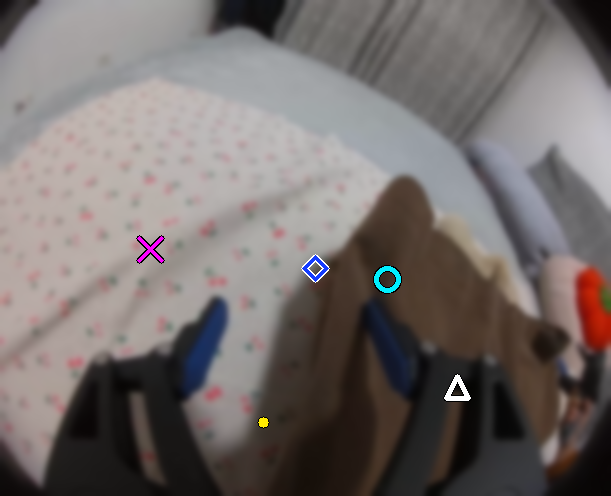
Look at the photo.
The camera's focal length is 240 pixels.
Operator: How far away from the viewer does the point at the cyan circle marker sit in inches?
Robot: 6.0 inches
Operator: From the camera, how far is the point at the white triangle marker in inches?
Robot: 2.4 inches
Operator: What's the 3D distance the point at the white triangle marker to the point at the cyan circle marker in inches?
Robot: 3.7 inches
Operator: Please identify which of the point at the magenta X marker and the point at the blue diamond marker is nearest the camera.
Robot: the point at the magenta X marker
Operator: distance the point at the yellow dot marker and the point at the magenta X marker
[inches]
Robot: 6.0 inches
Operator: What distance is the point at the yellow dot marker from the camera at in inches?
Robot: 4.9 inches
